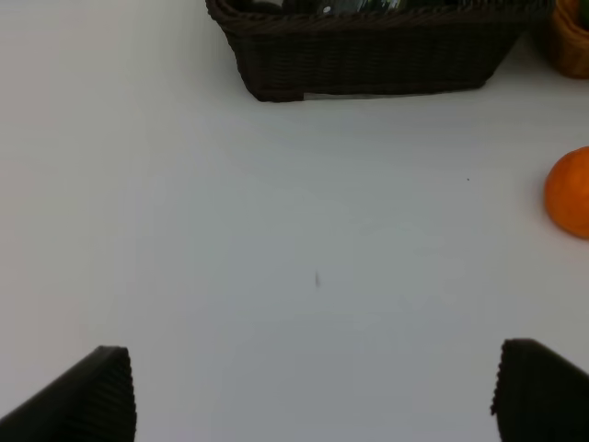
[INFO] the orange horizontal side vs hand: right
[INFO] TCP advance needed to reach the dark brown basket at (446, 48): 420 millimetres
[INFO] Wrist image vertical direction from the gripper's centerline for the dark brown basket: up
[INFO] end effector to the orange axial: 321 millimetres
[INFO] lateral correction for the dark brown basket: right
